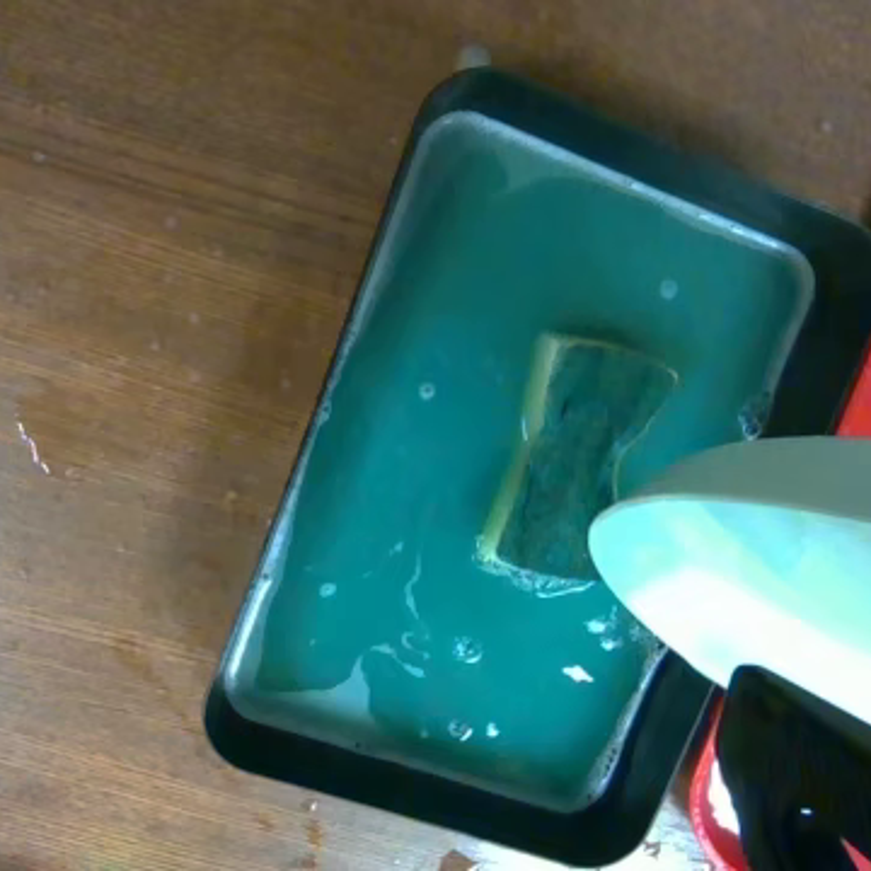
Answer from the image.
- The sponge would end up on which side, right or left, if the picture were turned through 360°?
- Right.
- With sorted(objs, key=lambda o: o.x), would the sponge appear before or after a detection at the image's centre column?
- After.
